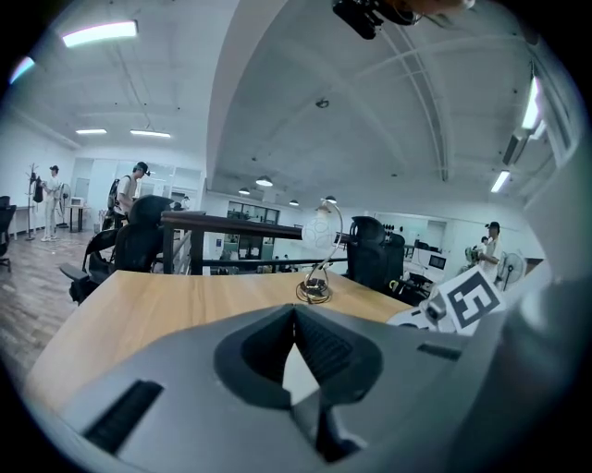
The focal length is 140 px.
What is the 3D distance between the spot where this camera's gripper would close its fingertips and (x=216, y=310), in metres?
0.381

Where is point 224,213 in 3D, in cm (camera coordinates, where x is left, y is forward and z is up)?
(331.1, 604.2, 106.8)

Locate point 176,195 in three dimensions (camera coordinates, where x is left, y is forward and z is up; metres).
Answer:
(3.837, 3.583, 1.336)

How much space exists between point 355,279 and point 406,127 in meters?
3.440

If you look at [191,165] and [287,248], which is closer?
[191,165]

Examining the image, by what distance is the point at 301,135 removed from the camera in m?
3.116

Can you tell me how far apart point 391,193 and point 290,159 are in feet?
12.970

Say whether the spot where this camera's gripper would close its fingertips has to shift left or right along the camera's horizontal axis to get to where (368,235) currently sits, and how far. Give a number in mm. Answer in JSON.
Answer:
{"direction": "right", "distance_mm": 438}

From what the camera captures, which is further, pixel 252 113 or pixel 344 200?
pixel 344 200

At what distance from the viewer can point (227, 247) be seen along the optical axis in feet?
21.771

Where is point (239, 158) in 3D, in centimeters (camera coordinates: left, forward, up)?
(201.4, 441.4, 281.9)

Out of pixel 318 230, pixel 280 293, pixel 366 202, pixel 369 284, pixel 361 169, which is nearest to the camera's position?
pixel 318 230

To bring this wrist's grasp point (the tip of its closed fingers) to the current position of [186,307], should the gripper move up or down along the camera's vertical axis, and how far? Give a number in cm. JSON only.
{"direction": "down", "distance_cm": 15.6}

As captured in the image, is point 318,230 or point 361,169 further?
point 361,169

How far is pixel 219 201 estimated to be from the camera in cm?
590.6

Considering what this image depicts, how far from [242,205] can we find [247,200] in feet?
1.049

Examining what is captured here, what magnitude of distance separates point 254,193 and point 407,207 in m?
6.541

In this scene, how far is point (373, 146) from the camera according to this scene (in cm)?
304.6

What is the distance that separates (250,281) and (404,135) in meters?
4.103

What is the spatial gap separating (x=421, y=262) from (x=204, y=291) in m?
2.591

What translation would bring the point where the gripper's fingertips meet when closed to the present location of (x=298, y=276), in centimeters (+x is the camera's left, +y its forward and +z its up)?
(-0.9, 65.1, -17.2)

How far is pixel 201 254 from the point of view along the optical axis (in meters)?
0.630

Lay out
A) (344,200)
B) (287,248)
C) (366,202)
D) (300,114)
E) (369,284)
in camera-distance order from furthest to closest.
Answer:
(287,248) > (344,200) > (366,202) > (300,114) > (369,284)

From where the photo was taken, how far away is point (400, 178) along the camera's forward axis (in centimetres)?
416.7

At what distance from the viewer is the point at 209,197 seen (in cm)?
561.7

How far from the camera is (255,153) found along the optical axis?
412.3 centimetres

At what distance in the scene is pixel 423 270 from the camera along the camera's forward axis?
1645 mm
